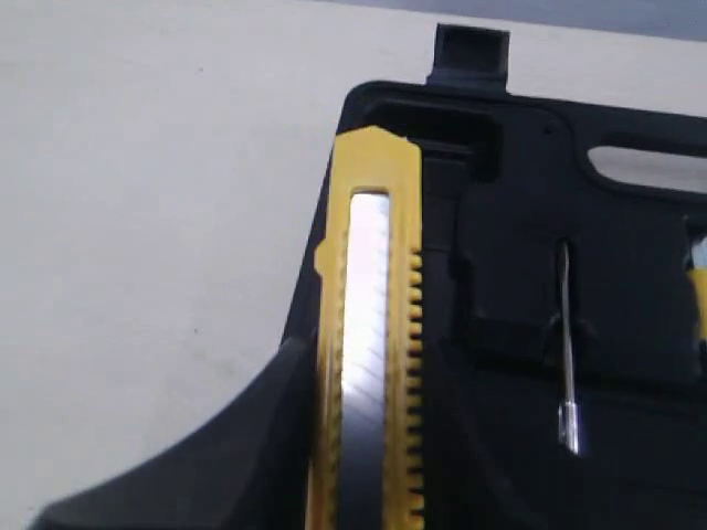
For the yellow-black utility knife at [370, 331] and the latch at [473, 50], which is farther from the camera?
latch

Depth to the spot at pixel [610, 295], please. Answer in centimeters. Just the number.
16.8

From where this photo was taken, how far away is the spot at pixel [138, 441], in centimeters? Just the number.
17.5

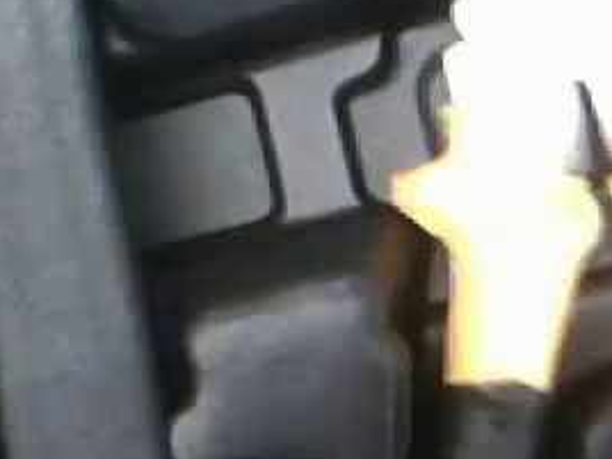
Depth to the orange-and-black-handled steel pliers at [517, 236], please. Answer in centimeters. Just the number.
12.3

From where this photo was taken, how far away is the spot at pixel [151, 341], in centimeters? Just the number.
13.3

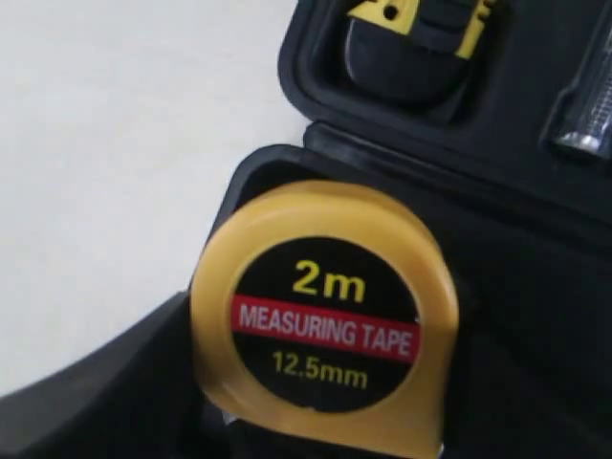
Depth to the spot at pixel [437, 159], please. Answer in centimeters. Just the number.
12.1

From where this photo was taken, how far away is the tape measure at [325, 316], in centimeters? Just the number.
9.9

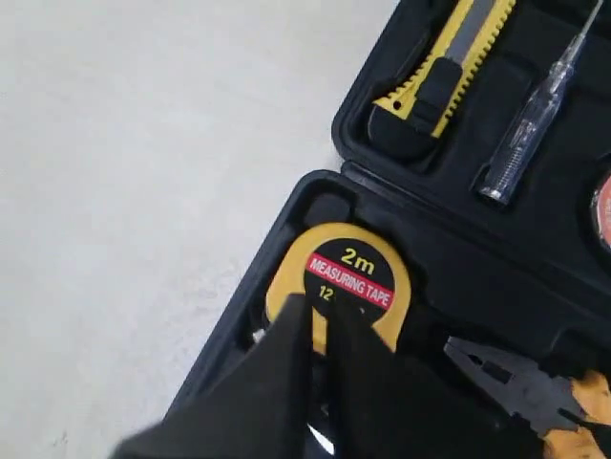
Depth to the orange-and-black pliers at [516, 378], please. Answer in centimeters. Just the number.
20.6

From where this photo was taken, how far away is the yellow-black utility knife at [444, 72], in centimeters? Just the number.
22.4

